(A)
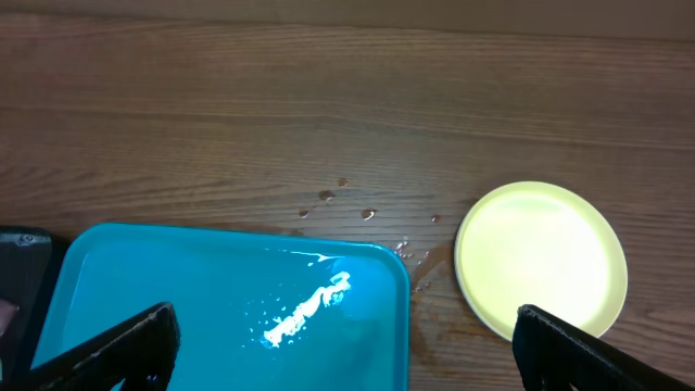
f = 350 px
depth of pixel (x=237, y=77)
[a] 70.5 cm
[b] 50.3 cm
[b] 50.3 cm

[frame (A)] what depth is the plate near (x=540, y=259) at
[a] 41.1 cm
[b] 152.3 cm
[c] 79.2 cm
[a] 41.1 cm

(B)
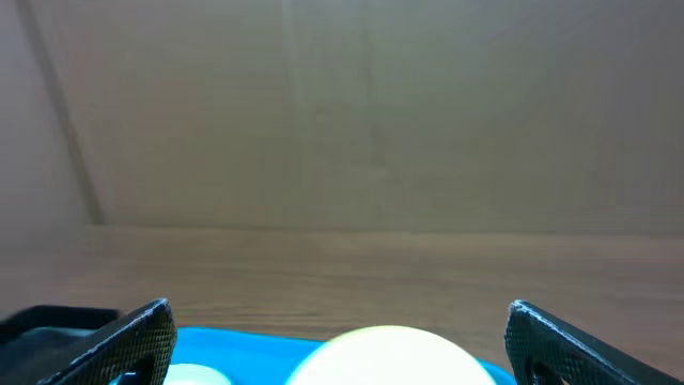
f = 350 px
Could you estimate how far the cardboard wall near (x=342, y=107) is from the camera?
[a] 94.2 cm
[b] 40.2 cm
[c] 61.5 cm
[c] 61.5 cm

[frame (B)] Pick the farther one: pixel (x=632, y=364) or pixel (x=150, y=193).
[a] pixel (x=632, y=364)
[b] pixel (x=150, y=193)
[b] pixel (x=150, y=193)

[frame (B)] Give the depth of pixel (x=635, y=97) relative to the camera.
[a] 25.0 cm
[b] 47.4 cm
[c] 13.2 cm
[b] 47.4 cm

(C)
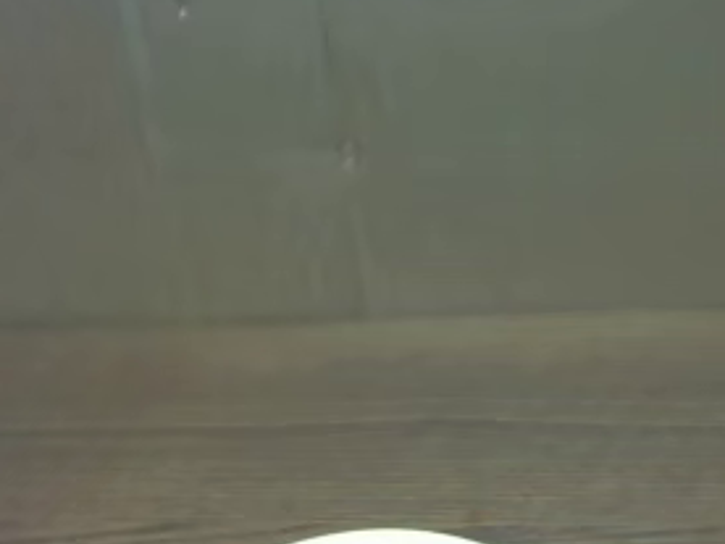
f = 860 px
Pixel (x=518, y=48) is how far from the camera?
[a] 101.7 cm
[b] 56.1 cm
[b] 56.1 cm

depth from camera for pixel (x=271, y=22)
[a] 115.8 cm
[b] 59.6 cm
[b] 59.6 cm

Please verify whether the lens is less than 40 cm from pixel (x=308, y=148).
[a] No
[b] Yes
[a] No

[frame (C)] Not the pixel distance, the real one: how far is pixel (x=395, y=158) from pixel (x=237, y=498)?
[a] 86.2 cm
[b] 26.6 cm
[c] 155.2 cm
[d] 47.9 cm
[b] 26.6 cm

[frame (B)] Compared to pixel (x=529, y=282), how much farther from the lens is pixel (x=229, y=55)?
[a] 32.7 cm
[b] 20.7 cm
[b] 20.7 cm

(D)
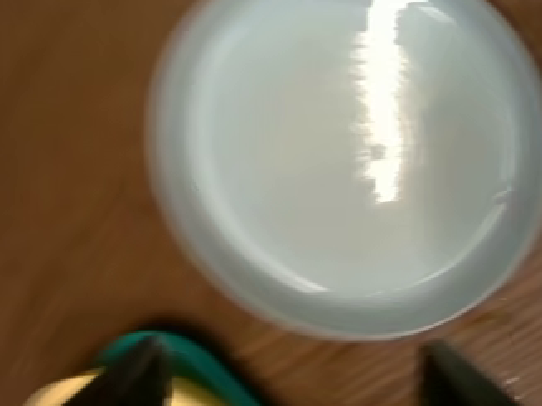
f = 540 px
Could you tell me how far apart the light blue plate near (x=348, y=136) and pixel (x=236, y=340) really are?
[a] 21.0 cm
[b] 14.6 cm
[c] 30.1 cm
[b] 14.6 cm

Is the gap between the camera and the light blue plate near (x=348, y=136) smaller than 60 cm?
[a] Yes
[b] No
[a] Yes

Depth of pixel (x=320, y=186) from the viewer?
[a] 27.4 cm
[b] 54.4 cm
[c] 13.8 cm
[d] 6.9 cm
[a] 27.4 cm

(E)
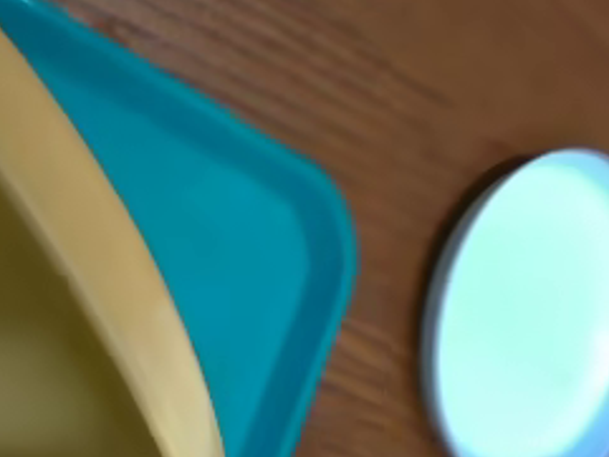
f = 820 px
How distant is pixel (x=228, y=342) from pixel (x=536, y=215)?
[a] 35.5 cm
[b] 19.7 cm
[b] 19.7 cm

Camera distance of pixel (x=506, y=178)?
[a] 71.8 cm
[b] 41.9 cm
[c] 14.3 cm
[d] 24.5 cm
[b] 41.9 cm

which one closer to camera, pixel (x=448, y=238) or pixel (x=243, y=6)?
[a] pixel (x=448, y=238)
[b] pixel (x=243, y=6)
[b] pixel (x=243, y=6)

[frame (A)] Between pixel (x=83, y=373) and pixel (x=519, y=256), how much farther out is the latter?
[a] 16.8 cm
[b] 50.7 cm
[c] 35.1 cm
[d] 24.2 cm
[c] 35.1 cm

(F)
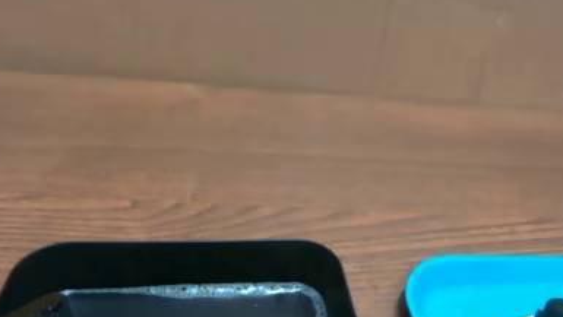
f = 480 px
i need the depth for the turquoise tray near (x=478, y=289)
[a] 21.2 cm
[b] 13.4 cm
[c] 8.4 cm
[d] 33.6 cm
[d] 33.6 cm

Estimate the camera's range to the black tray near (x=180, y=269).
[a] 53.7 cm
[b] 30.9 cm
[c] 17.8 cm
[b] 30.9 cm

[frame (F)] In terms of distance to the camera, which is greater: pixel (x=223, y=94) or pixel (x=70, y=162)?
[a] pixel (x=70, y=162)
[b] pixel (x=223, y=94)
[b] pixel (x=223, y=94)

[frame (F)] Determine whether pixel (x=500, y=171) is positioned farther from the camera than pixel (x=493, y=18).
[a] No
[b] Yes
[a] No

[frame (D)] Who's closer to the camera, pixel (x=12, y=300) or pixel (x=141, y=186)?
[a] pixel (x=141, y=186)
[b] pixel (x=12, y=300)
[a] pixel (x=141, y=186)

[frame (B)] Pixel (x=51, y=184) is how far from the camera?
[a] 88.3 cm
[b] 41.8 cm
[a] 88.3 cm

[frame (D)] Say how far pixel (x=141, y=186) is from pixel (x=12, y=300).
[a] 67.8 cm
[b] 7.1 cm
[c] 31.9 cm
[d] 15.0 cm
[d] 15.0 cm

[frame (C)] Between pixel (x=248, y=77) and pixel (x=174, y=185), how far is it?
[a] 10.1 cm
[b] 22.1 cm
[a] 10.1 cm

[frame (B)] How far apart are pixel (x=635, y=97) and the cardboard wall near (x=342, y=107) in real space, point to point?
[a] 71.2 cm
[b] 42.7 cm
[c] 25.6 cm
[b] 42.7 cm

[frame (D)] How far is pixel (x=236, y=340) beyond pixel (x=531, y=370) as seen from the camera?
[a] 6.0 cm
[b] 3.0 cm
[a] 6.0 cm

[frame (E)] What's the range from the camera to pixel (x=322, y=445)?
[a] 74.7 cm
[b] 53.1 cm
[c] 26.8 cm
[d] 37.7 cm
[d] 37.7 cm

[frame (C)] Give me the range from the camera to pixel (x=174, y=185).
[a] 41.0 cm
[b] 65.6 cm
[b] 65.6 cm

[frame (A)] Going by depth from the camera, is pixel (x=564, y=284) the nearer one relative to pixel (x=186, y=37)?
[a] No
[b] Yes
[b] Yes

